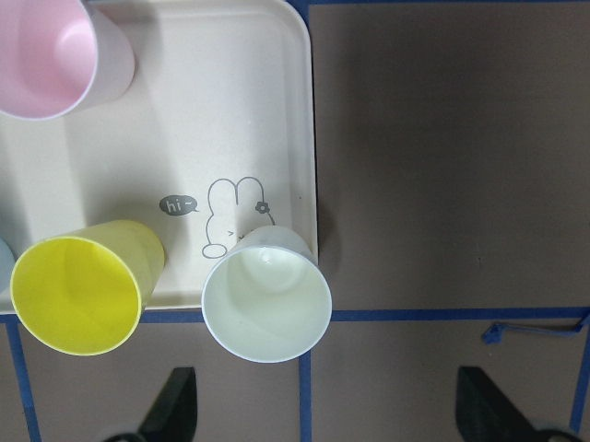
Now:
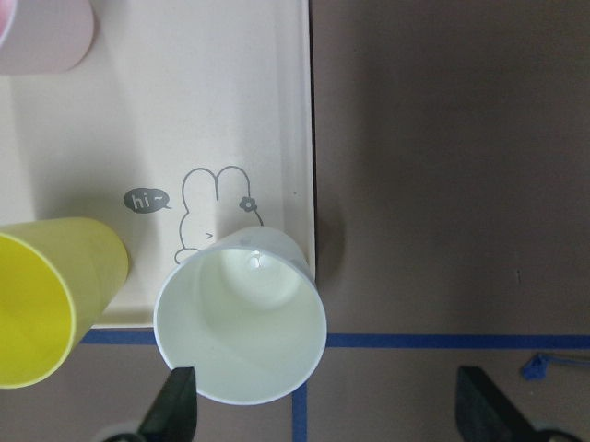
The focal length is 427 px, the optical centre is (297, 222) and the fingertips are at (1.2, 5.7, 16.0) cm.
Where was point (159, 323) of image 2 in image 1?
[205, 304]
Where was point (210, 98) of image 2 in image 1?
[231, 122]
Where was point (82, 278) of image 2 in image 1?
[142, 270]
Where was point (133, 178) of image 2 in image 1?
[167, 187]
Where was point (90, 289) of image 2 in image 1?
[146, 278]
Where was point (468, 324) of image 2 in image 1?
[439, 301]
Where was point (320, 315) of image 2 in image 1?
[326, 294]
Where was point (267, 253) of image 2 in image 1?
[281, 248]
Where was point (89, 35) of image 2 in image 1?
[131, 73]
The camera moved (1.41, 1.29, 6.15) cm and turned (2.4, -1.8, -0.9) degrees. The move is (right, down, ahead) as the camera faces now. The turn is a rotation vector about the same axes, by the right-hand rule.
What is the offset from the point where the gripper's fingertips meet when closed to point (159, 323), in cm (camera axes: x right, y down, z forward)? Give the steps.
Same point in image 1: (205, 304)
Lens distortion: small
Corrected for the turn = (205, 304) rotated by (-2.4, 1.8, 0.9) degrees = (217, 321)
Shift in x = 217 - 159 = 58 px
Pixels from centre = 217 - 297 = -80 px
Depth = (focal length * move right - pixels from centre * move ahead) / shift = (427 * 1.41 - (-80) * 6.15) / 58 = (602.07 - (-492)) / 58 = 1094.07 / 58 = 18.9 cm
Right of the camera = (x - centre x) * depth / focal length = (159 - 297) * 18.9 / 427 = -6.1 cm
Down from the camera = (y - centre y) * depth / focal length = (323 - 222) * 18.9 / 427 = 4.5 cm
From the fingertips = (right, down, depth) - fingertips = (-6.1, 4.5, 18.9) - (1.2, 5.7, 16.0) = (-7.3, -1.2, 2.9) cm
Between the fingers? no
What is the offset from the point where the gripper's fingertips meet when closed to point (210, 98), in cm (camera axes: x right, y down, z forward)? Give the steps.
Same point in image 1: (231, 122)
Lens distortion: small
Corrected for the turn = (231, 122) rotated by (-2.4, 1.8, 0.9) degrees = (247, 140)
Shift in y = 140 - 98 = 42 px
Pixels from centre = 140 - 222 = -82 px
Depth = (focal length * move down - pixels from centre * move ahead) / shift = (427 * 1.29 - (-82) * 6.15) / 42 = (550.83 - (-504.3)) / 42 = 1055.13 / 42 = 25.1 cm
Right of the camera = (x - centre x) * depth / focal length = (210 - 297) * 25.1 / 427 = -5.1 cm
Down from the camera = (y - centre y) * depth / focal length = (98 - 222) * 25.1 / 427 = -7.3 cm
From the fingertips = (right, down, depth) - fingertips = (-5.1, -7.3, 25.1) - (1.2, 5.7, 16.0) = (-6.3, -13.0, 9.1) cm
Between the fingers? no
